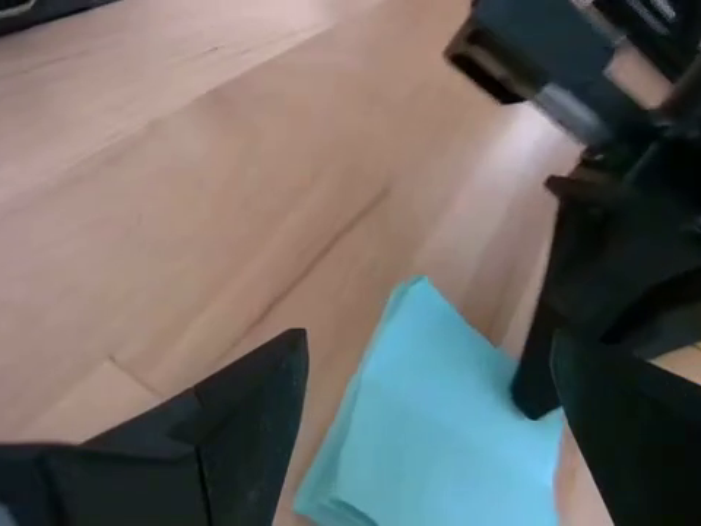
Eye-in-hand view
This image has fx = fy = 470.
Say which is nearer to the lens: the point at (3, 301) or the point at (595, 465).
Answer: Going with the point at (595, 465).
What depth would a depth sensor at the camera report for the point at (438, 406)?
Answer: 13.9 centimetres or so.
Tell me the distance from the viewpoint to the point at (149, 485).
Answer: I'd say 5.0 centimetres.
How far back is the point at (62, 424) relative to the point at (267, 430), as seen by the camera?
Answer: The point at (62, 424) sits 2.8 centimetres further back.
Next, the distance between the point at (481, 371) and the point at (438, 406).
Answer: Just about 2.2 centimetres.
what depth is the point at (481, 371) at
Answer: Around 15.1 centimetres.
